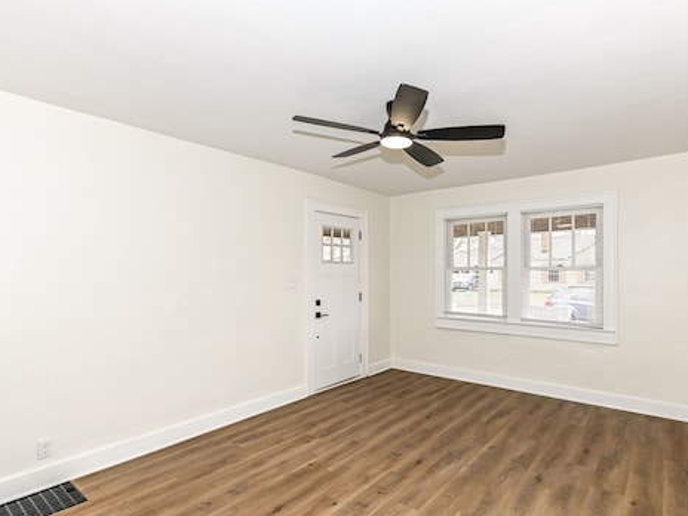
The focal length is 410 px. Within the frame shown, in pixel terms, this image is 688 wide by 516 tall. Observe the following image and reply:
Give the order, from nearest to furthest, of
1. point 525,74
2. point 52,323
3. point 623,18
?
point 623,18
point 525,74
point 52,323

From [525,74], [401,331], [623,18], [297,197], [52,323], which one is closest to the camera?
[623,18]

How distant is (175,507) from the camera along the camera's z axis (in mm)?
2514

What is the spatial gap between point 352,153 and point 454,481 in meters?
2.41

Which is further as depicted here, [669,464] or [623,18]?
[669,464]

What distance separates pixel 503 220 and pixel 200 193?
3444 mm

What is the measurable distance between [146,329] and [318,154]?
2.13 m

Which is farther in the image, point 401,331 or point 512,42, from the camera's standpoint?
point 401,331

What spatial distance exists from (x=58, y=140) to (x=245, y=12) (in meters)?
1.89

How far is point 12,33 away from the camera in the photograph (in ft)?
7.14

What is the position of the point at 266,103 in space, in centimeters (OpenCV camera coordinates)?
(-51, -103, 286)

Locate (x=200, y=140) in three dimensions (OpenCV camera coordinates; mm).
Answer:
(-1198, -997, 3669)

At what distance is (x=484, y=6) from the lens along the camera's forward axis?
5.81ft

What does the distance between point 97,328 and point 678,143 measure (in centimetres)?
496

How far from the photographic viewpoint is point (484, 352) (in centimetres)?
495

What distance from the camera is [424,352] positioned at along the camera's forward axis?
5.54 meters

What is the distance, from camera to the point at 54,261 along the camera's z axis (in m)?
2.97

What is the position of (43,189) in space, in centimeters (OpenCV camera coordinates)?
(-199, -45, 295)

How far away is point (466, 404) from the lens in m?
4.20

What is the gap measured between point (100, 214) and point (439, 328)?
13.1 feet

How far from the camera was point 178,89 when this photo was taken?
107 inches

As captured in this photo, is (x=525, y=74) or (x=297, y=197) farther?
(x=297, y=197)

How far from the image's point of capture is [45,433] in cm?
288
